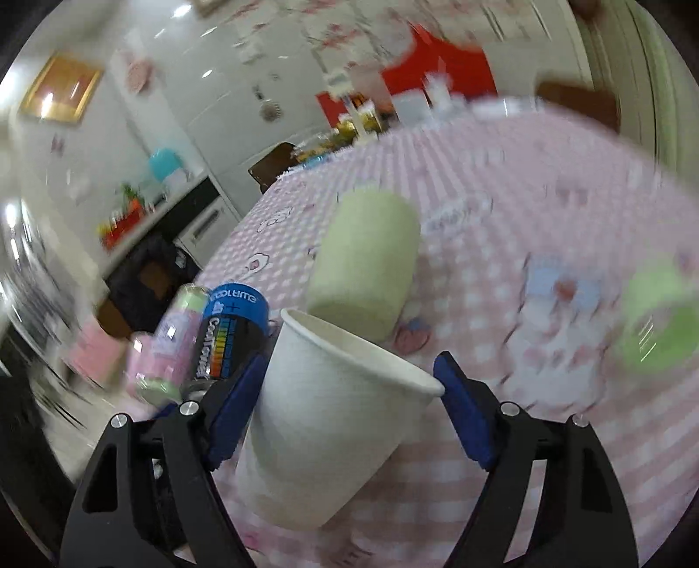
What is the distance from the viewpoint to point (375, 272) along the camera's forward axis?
0.543 ft

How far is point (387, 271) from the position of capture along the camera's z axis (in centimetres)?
17.0

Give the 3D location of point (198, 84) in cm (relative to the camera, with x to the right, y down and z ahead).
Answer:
(-78.5, -105.7, 95.7)

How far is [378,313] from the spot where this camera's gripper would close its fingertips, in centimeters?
4.3

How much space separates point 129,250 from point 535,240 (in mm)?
1273

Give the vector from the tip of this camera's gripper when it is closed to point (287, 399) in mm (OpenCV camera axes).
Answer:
(-21, 0, -48)

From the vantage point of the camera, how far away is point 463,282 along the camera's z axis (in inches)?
8.04

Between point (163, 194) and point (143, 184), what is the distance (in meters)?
0.171

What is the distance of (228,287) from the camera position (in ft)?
0.751

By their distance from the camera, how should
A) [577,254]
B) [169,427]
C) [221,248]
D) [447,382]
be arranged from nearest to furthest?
[169,427], [447,382], [577,254], [221,248]

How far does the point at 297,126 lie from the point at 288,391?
1332 millimetres

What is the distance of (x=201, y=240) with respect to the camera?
1.247m

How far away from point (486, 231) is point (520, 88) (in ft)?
3.911

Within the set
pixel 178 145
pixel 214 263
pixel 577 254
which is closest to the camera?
pixel 577 254

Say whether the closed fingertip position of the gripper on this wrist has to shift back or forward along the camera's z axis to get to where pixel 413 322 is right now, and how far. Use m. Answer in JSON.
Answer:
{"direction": "forward", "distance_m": 0.069}

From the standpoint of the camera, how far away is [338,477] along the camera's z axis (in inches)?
3.07

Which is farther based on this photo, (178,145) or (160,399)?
(178,145)

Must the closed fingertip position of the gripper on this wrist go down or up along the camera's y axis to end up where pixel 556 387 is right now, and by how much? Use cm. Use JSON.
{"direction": "down", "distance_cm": 2.3}

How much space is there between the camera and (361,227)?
18.5 cm

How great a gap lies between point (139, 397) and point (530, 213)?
437 mm

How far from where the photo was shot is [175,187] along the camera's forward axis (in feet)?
4.026

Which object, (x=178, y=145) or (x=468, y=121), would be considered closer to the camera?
(x=468, y=121)

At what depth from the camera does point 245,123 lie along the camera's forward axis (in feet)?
3.685

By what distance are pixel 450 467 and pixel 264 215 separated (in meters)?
0.550

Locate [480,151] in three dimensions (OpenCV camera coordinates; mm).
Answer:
(221, -223, 370)

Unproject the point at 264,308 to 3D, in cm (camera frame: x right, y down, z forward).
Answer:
(-7.7, 2.0, 24.0)
